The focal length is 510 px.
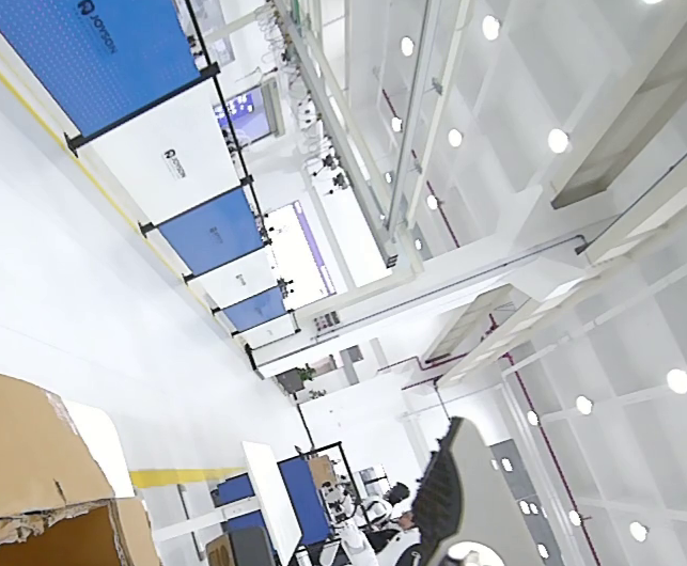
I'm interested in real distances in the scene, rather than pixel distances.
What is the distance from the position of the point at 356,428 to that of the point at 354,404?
37.7 centimetres

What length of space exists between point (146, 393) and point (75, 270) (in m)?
0.902

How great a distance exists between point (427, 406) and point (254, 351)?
274.6 centimetres

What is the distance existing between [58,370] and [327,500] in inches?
77.10

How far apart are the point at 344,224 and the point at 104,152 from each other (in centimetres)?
399.3

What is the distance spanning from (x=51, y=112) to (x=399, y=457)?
257.09 inches

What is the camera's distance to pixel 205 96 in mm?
4071

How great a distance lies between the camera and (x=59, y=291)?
7.920 ft

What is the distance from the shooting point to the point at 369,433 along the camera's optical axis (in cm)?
786.3

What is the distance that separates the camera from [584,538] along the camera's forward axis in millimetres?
8111

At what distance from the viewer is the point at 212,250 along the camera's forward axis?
5.562 meters

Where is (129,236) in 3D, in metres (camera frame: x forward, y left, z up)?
(4.285, 1.782, 0.446)

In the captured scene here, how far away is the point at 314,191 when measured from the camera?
7.256 m

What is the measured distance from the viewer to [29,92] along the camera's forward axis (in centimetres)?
323.6

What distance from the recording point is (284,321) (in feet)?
23.780

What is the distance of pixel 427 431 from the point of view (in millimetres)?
8025

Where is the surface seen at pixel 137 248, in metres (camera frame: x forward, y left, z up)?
(4.390, 1.761, 0.352)

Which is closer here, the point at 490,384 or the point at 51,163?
the point at 51,163

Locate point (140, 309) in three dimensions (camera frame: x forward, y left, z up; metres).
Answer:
(3.699, 1.482, -0.152)
